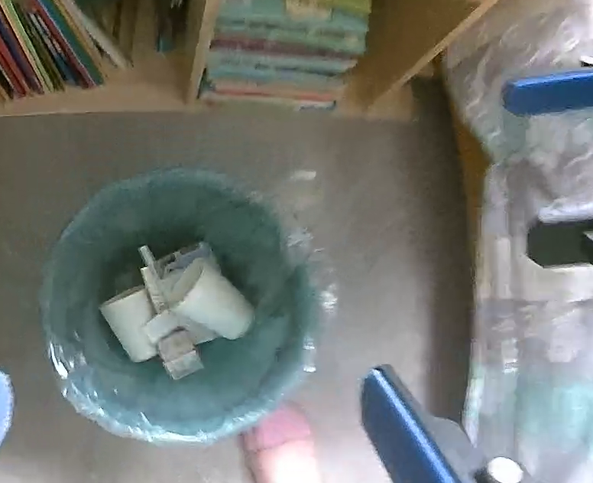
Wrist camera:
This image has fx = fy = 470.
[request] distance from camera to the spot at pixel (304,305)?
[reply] 42.3 cm
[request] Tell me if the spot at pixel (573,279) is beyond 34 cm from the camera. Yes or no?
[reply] yes
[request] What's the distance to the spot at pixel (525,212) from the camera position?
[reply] 53.8 cm
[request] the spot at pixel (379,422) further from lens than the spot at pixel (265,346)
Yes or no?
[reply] no
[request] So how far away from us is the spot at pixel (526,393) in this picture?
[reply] 51.7 cm
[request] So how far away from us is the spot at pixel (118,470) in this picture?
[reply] 57.4 cm
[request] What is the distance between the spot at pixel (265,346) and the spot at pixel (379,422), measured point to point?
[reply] 38.5 cm
